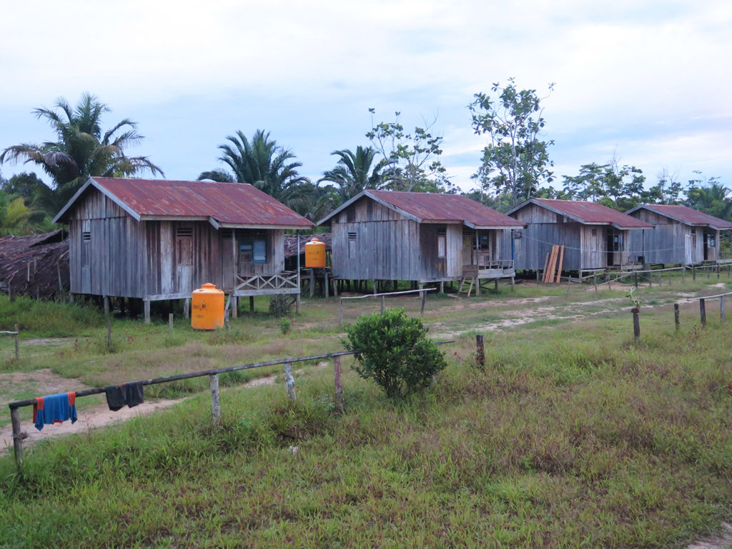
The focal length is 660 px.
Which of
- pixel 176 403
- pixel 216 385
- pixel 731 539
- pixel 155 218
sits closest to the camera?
pixel 731 539

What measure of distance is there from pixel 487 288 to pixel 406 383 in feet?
73.8

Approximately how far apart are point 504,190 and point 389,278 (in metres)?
25.2

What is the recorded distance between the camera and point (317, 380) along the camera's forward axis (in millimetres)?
9547

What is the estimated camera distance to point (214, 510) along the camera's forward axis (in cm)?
562

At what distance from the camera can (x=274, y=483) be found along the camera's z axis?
6184mm

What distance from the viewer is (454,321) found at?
18.5 meters

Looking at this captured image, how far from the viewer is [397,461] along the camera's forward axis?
21.7ft

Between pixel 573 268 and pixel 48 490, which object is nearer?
pixel 48 490

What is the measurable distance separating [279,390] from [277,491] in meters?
3.35

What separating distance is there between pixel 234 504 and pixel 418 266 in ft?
71.5

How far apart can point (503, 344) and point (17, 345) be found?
30.7ft

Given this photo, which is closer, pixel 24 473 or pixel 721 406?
pixel 24 473

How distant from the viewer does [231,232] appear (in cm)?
2183

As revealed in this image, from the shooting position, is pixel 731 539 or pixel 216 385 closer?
pixel 731 539

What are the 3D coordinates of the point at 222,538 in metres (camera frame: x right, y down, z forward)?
(-1.09, 2.02, 5.06)

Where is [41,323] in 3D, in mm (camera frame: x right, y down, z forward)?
(-8622, 1293, 17625)

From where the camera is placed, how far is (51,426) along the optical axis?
845 centimetres

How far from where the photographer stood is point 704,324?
1355cm

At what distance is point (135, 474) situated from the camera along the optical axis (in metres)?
6.37

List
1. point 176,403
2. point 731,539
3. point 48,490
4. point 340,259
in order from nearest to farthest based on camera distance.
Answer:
point 731,539 → point 48,490 → point 176,403 → point 340,259

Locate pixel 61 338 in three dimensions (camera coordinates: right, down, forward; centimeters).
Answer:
(-776, 162, 1688)

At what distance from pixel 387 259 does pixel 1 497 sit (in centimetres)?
2305
